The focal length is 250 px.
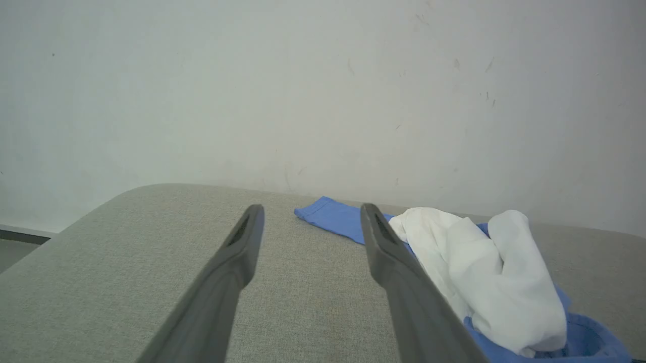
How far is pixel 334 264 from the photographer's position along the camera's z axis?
30.5cm

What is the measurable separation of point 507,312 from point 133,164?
0.814m

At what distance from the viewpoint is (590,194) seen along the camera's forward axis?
57.8 cm

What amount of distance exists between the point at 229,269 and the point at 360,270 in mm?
246

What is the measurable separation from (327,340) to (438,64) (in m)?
0.522

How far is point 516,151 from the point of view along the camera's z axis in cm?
54.9

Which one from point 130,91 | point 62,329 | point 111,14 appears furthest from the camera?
point 130,91

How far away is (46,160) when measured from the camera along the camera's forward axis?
0.668 metres

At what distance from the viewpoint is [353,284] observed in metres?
0.278

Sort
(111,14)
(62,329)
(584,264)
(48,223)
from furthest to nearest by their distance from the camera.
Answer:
(48,223), (111,14), (584,264), (62,329)

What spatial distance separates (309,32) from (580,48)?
0.533 meters

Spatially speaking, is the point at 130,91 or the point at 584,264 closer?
the point at 584,264

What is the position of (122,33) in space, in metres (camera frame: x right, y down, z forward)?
(-0.424, -0.340, 0.500)

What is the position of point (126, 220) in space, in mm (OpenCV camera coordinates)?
(-299, 42, 369)

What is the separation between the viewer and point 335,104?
53.6 cm

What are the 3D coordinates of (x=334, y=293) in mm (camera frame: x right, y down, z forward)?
(13, 109, 266)

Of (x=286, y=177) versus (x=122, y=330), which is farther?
(x=286, y=177)

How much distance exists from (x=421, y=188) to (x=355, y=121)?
235 mm

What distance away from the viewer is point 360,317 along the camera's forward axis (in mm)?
242

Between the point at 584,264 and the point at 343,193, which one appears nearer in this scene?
the point at 584,264

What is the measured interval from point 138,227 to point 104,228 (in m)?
0.051

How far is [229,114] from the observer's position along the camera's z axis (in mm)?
567

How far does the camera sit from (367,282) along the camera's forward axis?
283mm
